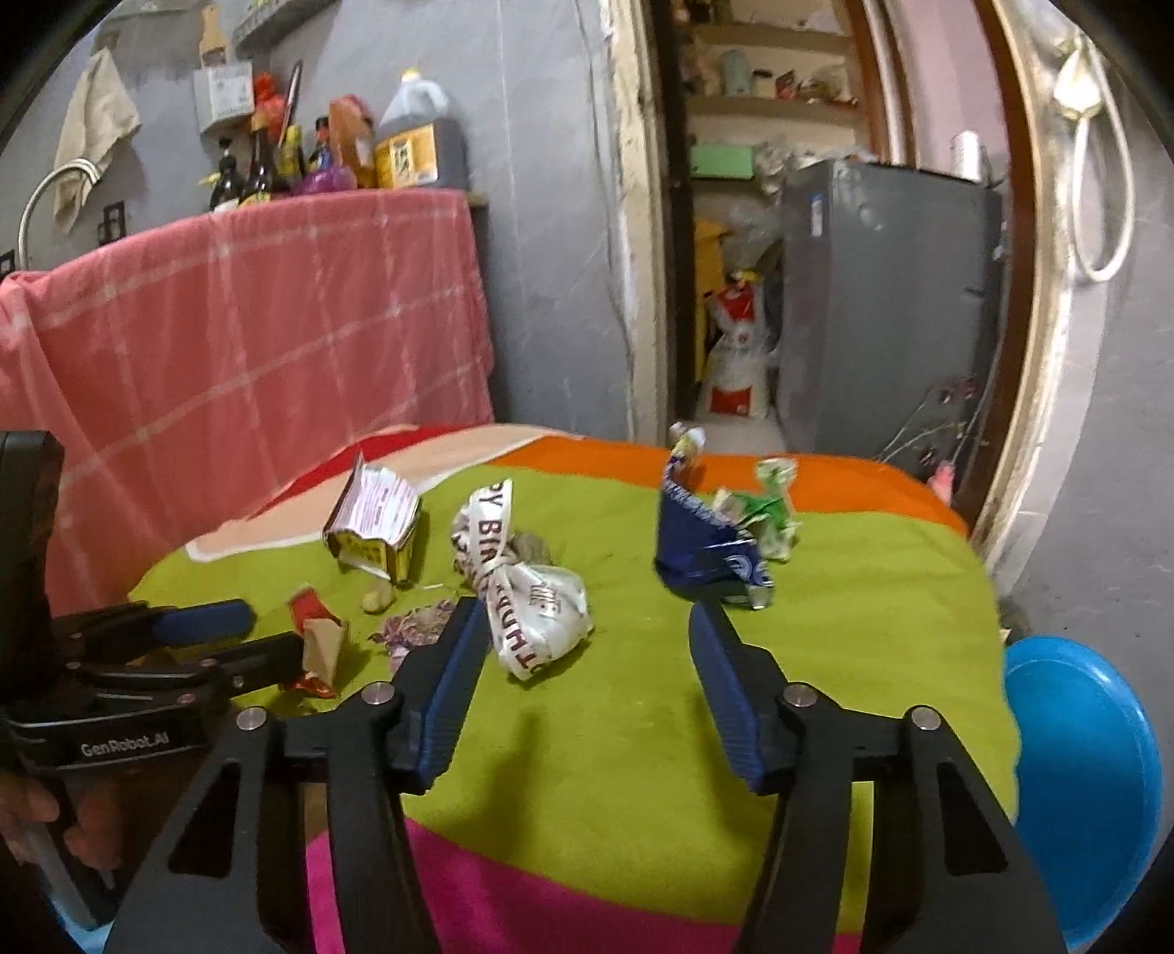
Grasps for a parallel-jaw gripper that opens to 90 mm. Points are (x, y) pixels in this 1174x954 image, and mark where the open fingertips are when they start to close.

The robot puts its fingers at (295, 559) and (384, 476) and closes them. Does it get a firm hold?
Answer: No

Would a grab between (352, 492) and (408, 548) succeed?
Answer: No

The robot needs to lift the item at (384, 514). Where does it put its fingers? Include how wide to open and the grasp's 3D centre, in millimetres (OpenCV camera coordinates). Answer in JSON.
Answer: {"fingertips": [[354, 566], [412, 478]], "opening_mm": 85, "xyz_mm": [-113, 16, 243]}

